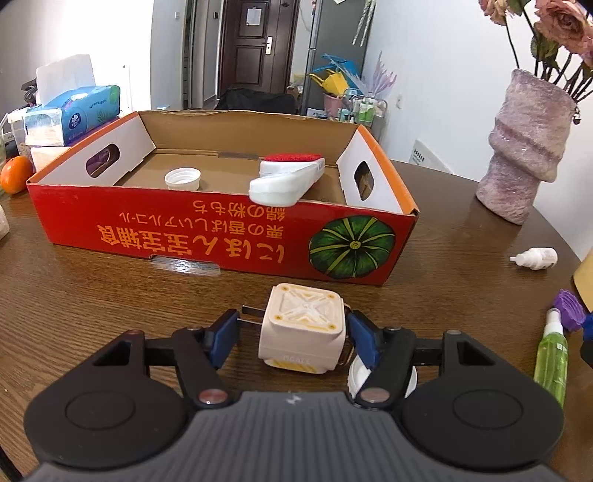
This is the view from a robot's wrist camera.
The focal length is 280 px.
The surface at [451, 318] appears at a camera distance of 192 millimeters.
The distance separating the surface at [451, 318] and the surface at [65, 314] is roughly 298 millimeters.
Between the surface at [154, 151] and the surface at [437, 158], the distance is 1065 millimeters.
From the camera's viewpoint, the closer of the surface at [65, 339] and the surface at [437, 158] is the surface at [65, 339].
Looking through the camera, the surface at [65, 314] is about 146 millimeters away.
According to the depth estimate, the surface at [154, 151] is 355 millimeters from the camera.
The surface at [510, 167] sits 314 millimeters from the camera.
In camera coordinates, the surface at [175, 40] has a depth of 2115 millimeters.
